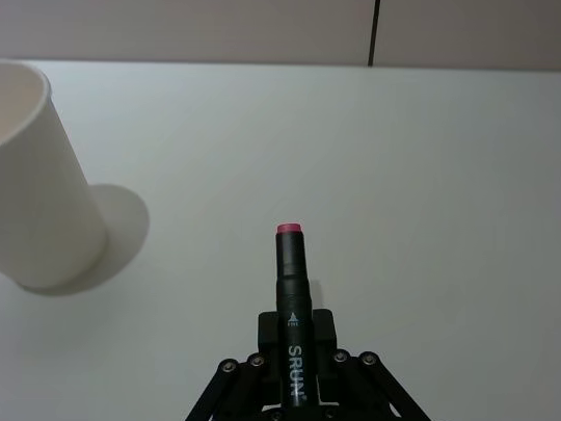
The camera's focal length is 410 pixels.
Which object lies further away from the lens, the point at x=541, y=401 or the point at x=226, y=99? The point at x=226, y=99
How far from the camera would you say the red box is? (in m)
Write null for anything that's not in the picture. null
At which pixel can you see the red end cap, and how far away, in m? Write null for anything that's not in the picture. x=289, y=229, 0.180 m
